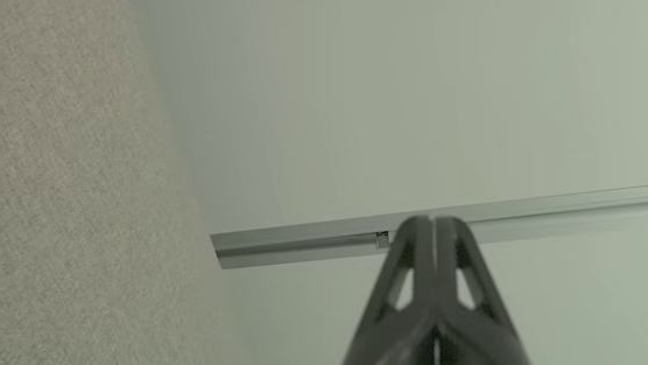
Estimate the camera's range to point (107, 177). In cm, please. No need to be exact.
33 cm

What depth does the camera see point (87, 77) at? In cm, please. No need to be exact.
33 cm

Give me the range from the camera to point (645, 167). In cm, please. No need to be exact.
73 cm

